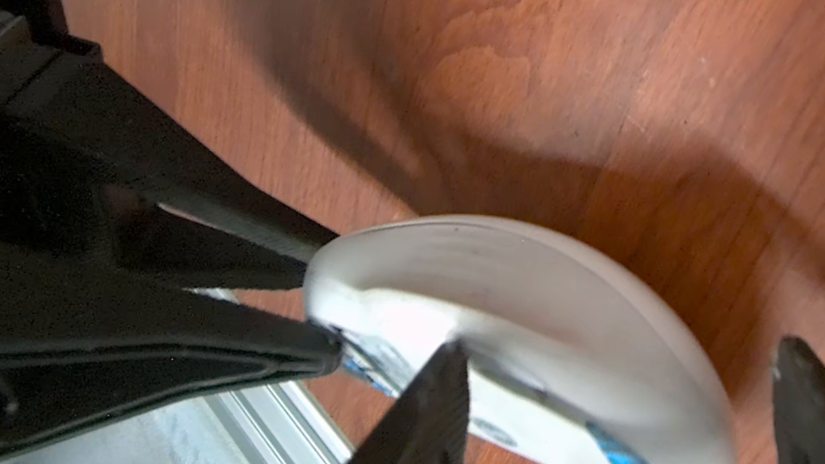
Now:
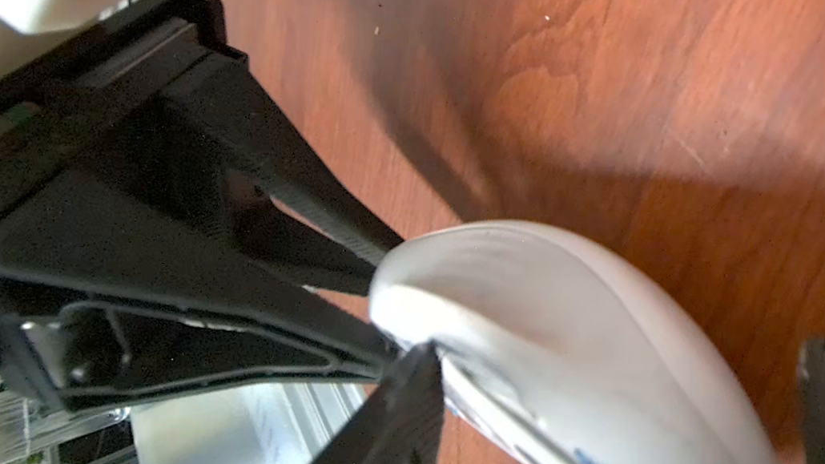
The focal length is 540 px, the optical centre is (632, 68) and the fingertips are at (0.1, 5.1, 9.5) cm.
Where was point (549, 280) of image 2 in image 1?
[546, 277]
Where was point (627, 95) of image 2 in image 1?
[585, 81]
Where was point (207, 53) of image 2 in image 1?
[54, 54]
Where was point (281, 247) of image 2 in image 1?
[178, 253]
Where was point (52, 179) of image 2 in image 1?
out of view
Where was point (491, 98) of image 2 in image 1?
[427, 74]
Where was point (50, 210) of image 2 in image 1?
out of view
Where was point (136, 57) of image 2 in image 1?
out of view
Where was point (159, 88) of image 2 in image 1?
[0, 105]
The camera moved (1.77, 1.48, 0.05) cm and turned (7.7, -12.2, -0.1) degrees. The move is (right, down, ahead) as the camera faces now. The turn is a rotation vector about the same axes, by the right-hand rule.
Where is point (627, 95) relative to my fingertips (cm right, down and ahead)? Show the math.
In image 1: (585, 81)
Lens distortion: small
With the camera's turn undone = (585, 81) rotated by (-7.7, 12.2, 0.1) degrees = (701, 155)
Parallax in x = 701 − 627 = 74 px
Pixels from centre = 701 − 632 = 69 px
Depth = (focal length × move right − pixels from centre × move ahead) ÷ parallax = (540 × 1.77 − 69 × 0.05) ÷ 74 = (955.8 − 3.45) ÷ 74 = 952.35 ÷ 74 = 12.9 cm
Right of the camera = (x − centre x) × depth ÷ focal length = (627 − 632) × 12.9 ÷ 540 = -0.1 cm
Down from the camera = (y − centre y) × depth ÷ focal length = (95 − 68) × 12.9 ÷ 540 = 0.6 cm
From the fingertips = (right, down, depth) − fingertips = (-0.1, 0.6, 12.9) − (0.1, 5.1, 9.5) = (-0.2, -4.5, 3.4) cm
Between the fingers? no
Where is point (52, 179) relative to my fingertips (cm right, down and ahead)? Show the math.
In image 1: out of view, so can't triangulate
Estimated depth ≈ 10.9 cm
Right of the camera = (x − centre x) × depth ÷ focal length = (52 − 632) × 10.9 ÷ 540 = -11.7 cm
Down from the camera = (y − centre y) × depth ÷ focal length = (179 − 68) × 10.9 ÷ 540 = 2.2 cm
From the fingertips = (right, down, depth) − fingertips = (-11.7, 2.2, 10.9) − (0.1, 5.1, 9.5) = (-11.8, -2.9, 1.4) cm
Between the fingers? no
